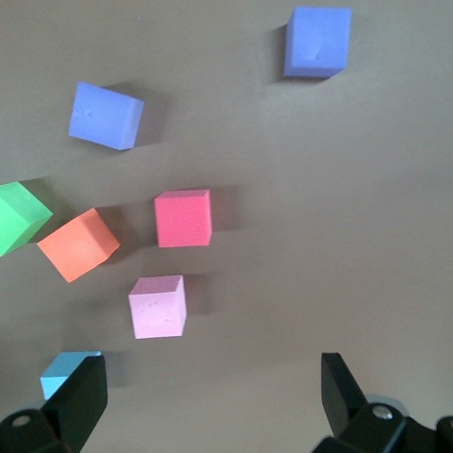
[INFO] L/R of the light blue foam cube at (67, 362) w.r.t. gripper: left
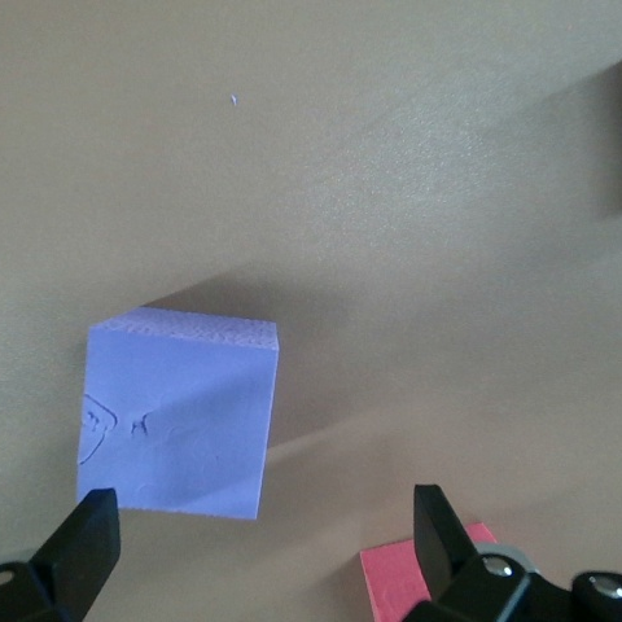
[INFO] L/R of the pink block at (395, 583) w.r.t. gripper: right
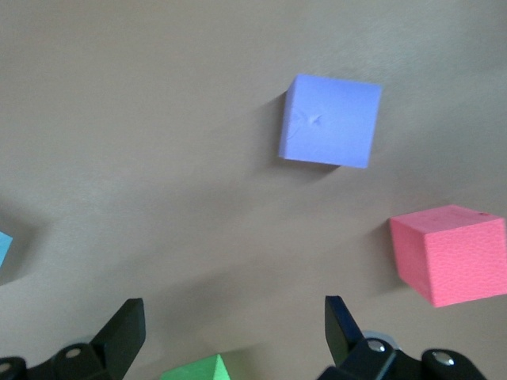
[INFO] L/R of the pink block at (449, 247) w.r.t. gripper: right
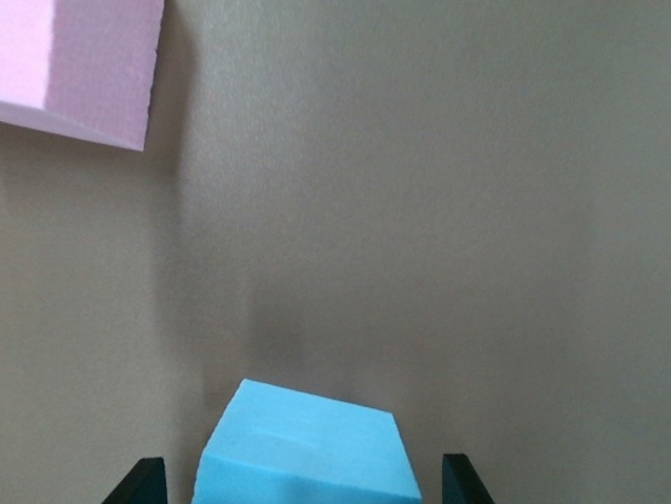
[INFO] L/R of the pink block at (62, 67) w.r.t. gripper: left
